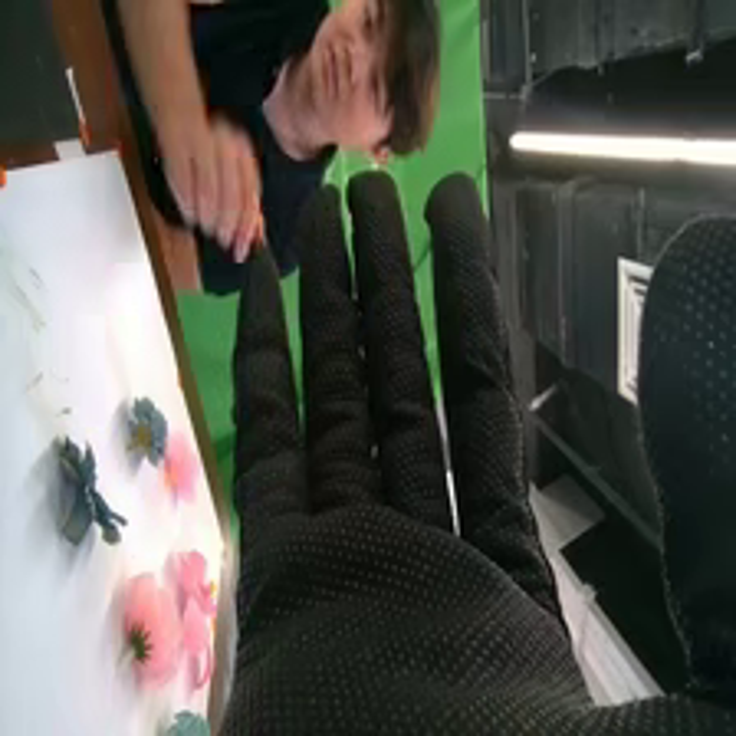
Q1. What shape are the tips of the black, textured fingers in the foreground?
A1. The tips of the fingers are rounded.

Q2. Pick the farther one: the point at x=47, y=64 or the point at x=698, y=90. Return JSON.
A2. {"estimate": "point at x=698, y=90"}

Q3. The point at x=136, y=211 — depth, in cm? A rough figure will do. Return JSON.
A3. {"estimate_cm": 39}

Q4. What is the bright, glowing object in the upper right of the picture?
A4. It is a lit strip light.

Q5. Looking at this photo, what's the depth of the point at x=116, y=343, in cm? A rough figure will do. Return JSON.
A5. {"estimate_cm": 30}

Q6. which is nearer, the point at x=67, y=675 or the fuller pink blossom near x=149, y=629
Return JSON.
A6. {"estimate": "point at x=67, y=675"}

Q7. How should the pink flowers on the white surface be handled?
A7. Gently, without crushing the petals.

